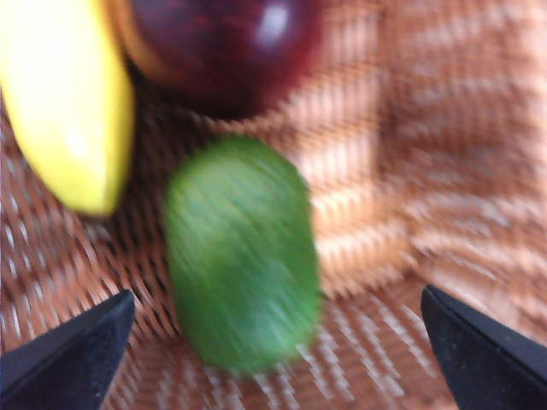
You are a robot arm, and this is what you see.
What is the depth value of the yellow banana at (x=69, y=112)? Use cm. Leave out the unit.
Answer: 12.0
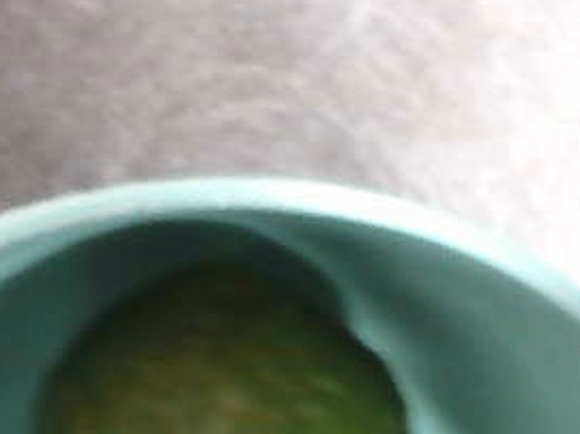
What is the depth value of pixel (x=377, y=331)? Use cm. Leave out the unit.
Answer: 14.9
